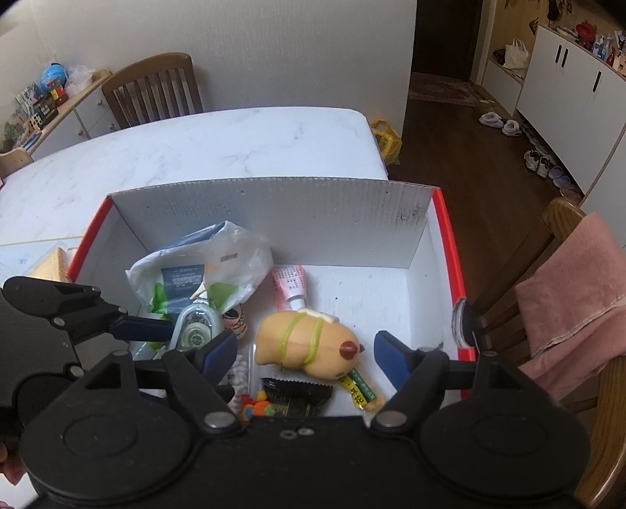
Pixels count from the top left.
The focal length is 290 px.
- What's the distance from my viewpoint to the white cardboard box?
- around 8.8 inches
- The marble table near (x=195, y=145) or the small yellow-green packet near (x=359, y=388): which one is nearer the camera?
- the small yellow-green packet
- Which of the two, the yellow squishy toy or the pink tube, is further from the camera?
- the pink tube
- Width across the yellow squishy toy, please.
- around 1.6 inches
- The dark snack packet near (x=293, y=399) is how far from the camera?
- around 7.8 inches
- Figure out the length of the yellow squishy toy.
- around 2.9 inches
